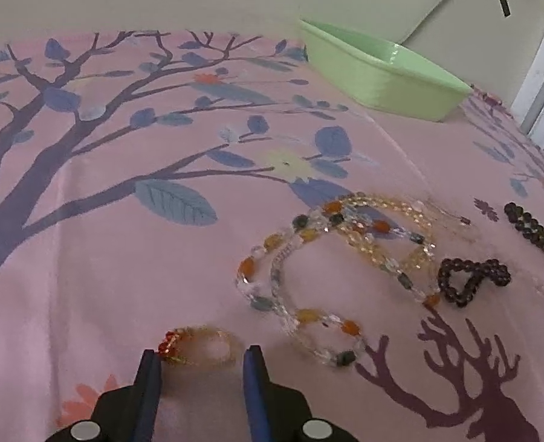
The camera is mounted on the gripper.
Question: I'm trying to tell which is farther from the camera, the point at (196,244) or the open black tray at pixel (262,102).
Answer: I can't tell, because I don't see any open black tray.

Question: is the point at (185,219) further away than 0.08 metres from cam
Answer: Yes

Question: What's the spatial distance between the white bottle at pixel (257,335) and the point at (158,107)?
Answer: I don't see any white bottle in this image.

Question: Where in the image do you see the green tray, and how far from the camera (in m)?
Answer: (385,76), 0.32 metres

